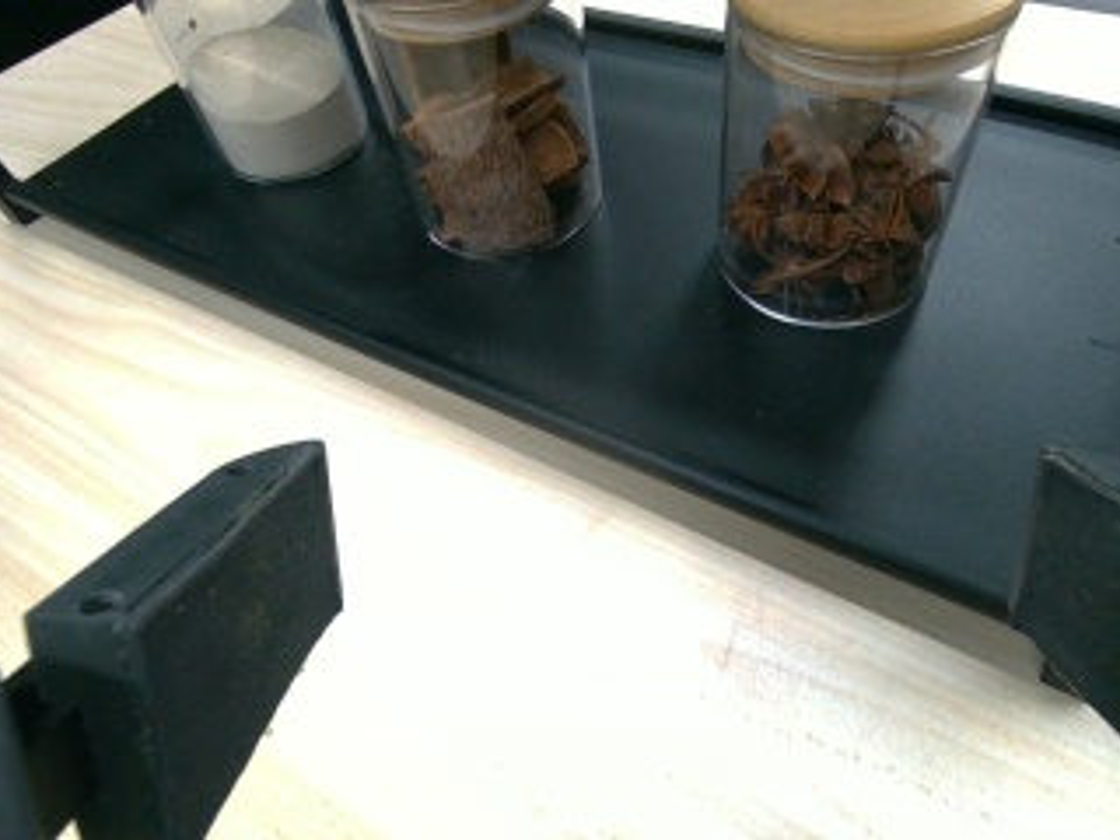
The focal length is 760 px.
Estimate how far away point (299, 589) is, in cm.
8.5
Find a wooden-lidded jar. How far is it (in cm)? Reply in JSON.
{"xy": [855, 75], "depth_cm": 15.9}
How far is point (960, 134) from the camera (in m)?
0.18
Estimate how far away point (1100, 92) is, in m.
0.30
